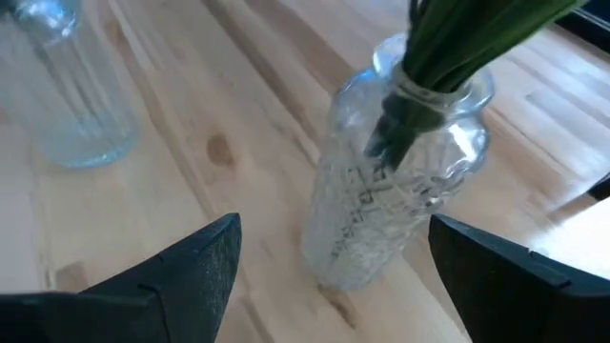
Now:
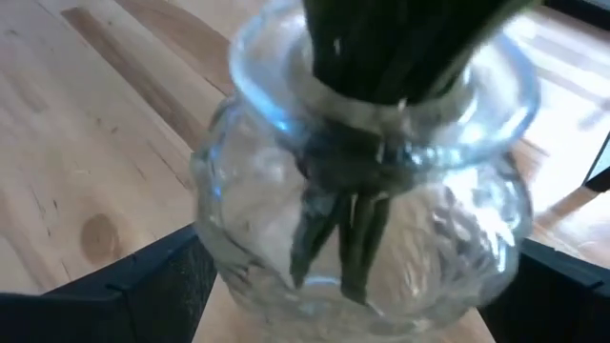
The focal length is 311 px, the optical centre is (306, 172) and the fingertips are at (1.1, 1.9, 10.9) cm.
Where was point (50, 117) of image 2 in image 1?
[191, 69]
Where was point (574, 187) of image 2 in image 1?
[579, 193]
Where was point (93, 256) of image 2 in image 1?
[214, 160]
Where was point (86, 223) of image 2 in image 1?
[210, 139]
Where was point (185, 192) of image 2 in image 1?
[278, 134]
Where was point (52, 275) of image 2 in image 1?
[190, 167]
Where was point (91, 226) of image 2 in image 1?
[213, 141]
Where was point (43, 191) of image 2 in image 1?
[184, 112]
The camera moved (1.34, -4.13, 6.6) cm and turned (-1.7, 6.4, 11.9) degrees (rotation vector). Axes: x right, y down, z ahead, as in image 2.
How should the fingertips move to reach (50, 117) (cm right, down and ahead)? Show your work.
In image 1: (191, 69)
Lens distortion: small
With the camera's turn undone = (191, 69) rotated by (1.7, -6.4, -11.9) degrees = (127, 84)
Shift in x = 127 - 50 = 77 px
Pixels from centre = 127 - 306 = -179 px
Depth = (focal length * move right - pixels from centre * move ahead) / shift = (311 * 1.34 - (-179) * 6.6) / 77 = (416.74 - (-1181.4)) / 77 = 1598.14 / 77 = 20.8 cm
Right of the camera ~ -17.4 cm
Down from the camera ~ -3.7 cm
From the fingertips = (right, down, depth) - fingertips = (-17.4, -3.7, 20.8) - (1.1, 1.9, 10.9) = (-18.5, -5.6, 9.9) cm
Between the fingers? no
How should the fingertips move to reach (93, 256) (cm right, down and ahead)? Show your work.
In image 1: (214, 160)
Lens distortion: small
With the camera's turn undone = (214, 160) rotated by (1.7, -6.4, -11.9) degrees = (173, 174)
Shift in y = 174 - 256 = -82 px
Pixels from centre = 174 - 172 = 2 px
Depth = (focal length * move down - pixels from centre * move ahead) / shift = (311 * (-4.13) - 2 * 6.6) / (-82) = (-1284.43 - 13.2) / (-82) = -1297.63 / (-82) = 15.8 cm
Right of the camera = (x - centre x) * depth / focal length = (93 - 306) * 15.8 / 311 = -10.8 cm
Down from the camera = (y - centre y) * depth / focal length = (256 - 172) * 15.8 / 311 = 4.3 cm
From the fingertips = (right, down, depth) - fingertips = (-10.8, 4.3, 15.8) - (1.1, 1.9, 10.9) = (-11.9, 2.4, 4.9) cm
Between the fingers? no
